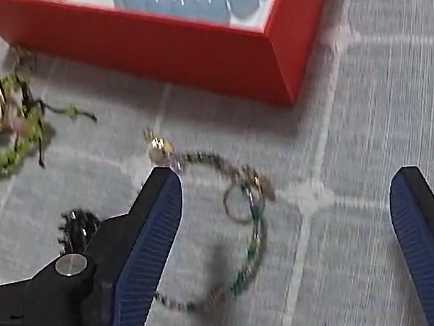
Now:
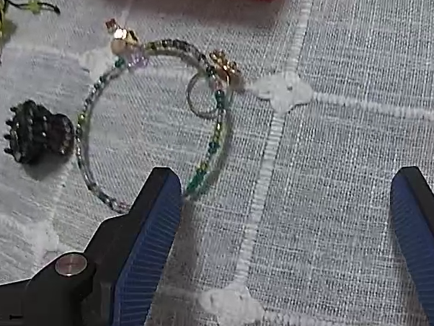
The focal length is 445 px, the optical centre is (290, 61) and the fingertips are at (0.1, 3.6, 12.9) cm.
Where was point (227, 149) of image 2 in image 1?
[263, 251]
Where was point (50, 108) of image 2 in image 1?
[98, 214]
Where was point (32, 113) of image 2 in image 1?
[84, 223]
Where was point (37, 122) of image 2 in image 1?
[89, 230]
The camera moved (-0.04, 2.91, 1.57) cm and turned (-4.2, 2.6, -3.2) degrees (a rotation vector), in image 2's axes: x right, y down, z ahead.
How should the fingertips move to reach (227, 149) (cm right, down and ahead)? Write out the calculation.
Same point in image 1: (263, 251)
Lens distortion: too large to triangulate
Estimated depth ≈ 14.1 cm
Right of the camera = (x − centre x) × depth ÷ focal length = (227 − 290) × 14.1 ÷ 445 = -2.0 cm
Down from the camera = (y − centre y) × depth ÷ focal length = (149 − 61) × 14.1 ÷ 445 = 2.8 cm
From the fingertips = (right, down, depth) − fingertips = (-2.0, 2.8, 14.1) − (0.1, 3.6, 12.9) = (-2.1, -0.8, 1.2) cm
If I closed now, would that point be between the fingertips? maybe
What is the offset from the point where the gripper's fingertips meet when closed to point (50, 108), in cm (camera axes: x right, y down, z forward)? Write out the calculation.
Same point in image 1: (98, 214)
Lens distortion: too large to triangulate
Estimated depth ≈ 15.3 cm
Right of the camera ≈ -9.2 cm
Down from the camera ≈ 1.8 cm
From the fingertips = (right, down, depth) − fingertips = (-9.2, 1.8, 15.3) − (0.1, 3.6, 12.9) = (-9.3, -1.8, 2.4) cm
If I closed now, would that point be between the fingertips? no
